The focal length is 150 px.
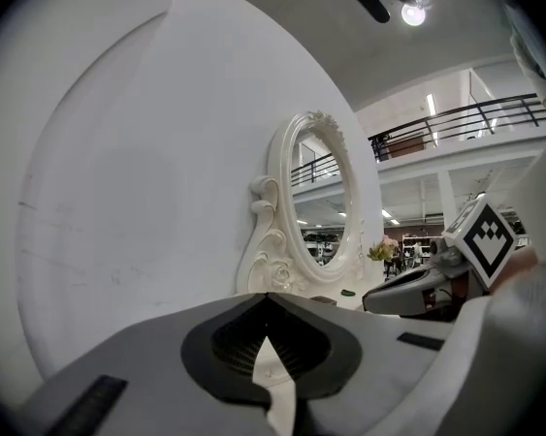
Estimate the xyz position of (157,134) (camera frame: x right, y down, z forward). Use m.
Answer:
(-0.247, -0.183, 0.237)

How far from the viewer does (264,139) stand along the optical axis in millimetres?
417

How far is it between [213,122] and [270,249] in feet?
1.166

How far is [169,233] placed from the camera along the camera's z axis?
0.248 meters

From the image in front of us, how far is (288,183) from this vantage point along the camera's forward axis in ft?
1.248

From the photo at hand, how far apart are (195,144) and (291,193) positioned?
268mm

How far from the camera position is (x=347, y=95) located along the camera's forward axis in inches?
139.82

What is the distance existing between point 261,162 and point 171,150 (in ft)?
0.772

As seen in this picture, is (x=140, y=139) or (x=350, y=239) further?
(x=350, y=239)

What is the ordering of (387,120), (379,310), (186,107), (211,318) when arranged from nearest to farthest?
(211,318), (379,310), (186,107), (387,120)

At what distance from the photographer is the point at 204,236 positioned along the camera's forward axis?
0.951ft

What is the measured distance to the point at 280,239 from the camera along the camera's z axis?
1.168 ft

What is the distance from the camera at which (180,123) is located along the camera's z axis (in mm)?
269

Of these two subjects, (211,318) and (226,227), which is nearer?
(211,318)

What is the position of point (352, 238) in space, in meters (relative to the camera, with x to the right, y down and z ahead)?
(0.376, 0.098, 0.645)

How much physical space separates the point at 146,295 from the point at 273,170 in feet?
1.346

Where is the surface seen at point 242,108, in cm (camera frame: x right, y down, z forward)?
(-8.8, -33.8, 37.9)

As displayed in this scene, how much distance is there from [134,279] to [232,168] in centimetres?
32.5

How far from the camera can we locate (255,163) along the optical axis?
1.277ft

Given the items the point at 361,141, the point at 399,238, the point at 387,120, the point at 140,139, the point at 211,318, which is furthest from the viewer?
the point at 399,238

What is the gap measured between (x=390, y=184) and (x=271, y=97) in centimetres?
389.2

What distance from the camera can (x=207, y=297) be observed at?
0.275 metres
